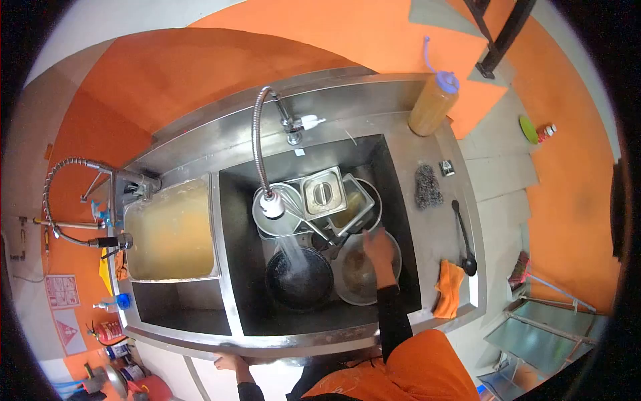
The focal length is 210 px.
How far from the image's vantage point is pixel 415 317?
44.2cm

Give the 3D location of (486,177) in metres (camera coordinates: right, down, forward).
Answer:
(1.129, -0.208, 0.962)

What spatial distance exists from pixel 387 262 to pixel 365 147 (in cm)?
38.6

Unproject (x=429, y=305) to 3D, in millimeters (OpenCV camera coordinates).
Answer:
(312, 257, 443)

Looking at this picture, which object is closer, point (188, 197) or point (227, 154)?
point (227, 154)

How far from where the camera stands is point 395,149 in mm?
533

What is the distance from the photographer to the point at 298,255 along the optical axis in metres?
0.745

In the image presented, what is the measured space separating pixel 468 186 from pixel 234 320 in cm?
77.0

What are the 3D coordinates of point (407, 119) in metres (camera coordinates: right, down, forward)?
(0.282, -0.269, 0.524)

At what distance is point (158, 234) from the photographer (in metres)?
0.715

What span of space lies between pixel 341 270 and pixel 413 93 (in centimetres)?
66.2

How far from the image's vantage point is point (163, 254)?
0.712 m

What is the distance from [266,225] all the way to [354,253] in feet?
1.132

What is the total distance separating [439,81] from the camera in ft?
1.019

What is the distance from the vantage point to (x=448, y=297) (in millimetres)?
415

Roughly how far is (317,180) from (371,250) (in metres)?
0.376

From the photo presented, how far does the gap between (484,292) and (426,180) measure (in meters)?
0.393

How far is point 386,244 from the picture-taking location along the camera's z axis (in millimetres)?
487

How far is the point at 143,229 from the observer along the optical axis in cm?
66.9
